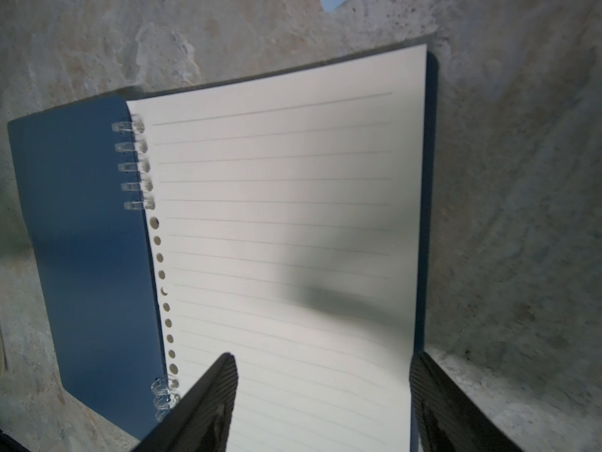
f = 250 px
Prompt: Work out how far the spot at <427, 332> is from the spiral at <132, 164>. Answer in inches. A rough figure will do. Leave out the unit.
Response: 7

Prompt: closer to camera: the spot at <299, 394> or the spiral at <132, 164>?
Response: spot at <299, 394>

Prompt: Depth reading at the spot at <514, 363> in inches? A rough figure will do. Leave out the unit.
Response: 4

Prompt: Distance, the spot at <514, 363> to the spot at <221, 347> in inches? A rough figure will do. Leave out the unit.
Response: 6

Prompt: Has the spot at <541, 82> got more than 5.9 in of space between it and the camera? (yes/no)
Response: No.

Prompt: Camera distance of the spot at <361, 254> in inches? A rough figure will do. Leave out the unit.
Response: 4

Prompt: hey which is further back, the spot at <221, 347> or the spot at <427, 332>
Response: spot at <221, 347>

